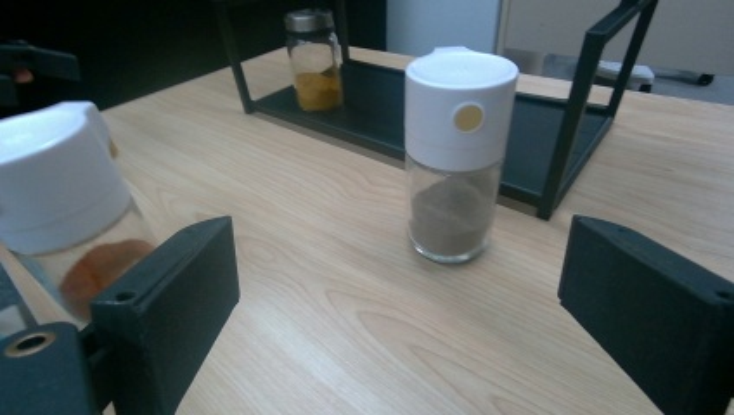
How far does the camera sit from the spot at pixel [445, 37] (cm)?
That's 175.3 centimeters.
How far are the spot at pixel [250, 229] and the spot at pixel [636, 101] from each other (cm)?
I get 48.7 centimeters.
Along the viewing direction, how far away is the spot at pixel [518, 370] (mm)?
It's about 205 millimeters away.
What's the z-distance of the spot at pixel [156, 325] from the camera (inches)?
2.5 inches or so.
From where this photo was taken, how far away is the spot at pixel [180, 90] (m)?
The camera is 0.630 meters from the spot at pixel [180, 90].
